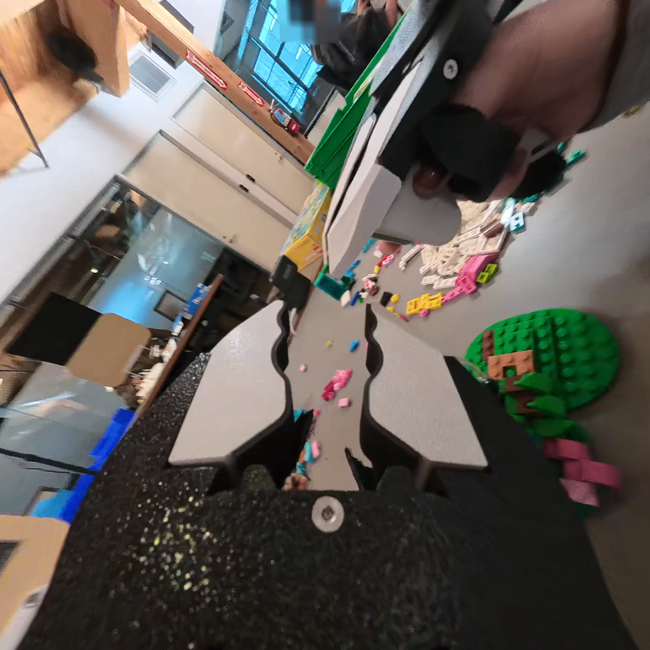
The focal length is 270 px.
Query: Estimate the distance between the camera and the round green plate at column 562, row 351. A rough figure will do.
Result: 15 cm.
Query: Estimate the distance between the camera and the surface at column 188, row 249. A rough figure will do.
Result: 382 cm.
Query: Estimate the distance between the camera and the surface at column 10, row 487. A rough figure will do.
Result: 262 cm.
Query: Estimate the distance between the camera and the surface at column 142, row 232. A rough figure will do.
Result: 354 cm.
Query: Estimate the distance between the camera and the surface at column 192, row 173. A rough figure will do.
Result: 397 cm.
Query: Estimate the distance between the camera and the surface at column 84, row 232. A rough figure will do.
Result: 322 cm.
